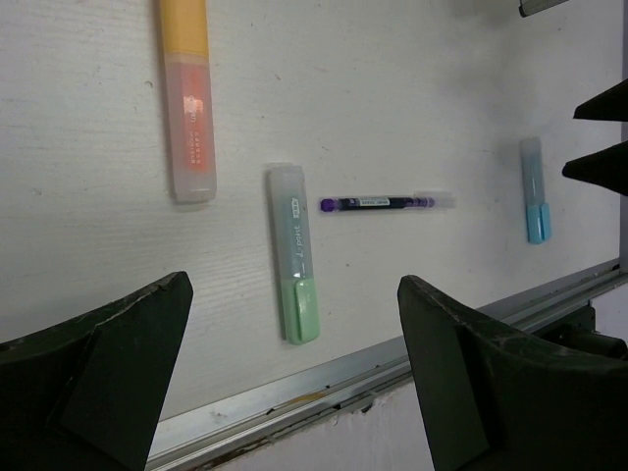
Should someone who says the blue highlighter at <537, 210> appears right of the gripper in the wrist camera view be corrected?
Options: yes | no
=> no
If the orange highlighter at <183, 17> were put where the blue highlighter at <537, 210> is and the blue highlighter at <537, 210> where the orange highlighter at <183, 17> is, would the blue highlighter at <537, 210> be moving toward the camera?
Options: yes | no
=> yes
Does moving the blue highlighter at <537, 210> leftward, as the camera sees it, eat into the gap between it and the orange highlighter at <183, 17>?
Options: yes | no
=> yes
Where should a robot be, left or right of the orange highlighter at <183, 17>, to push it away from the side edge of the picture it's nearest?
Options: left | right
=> left
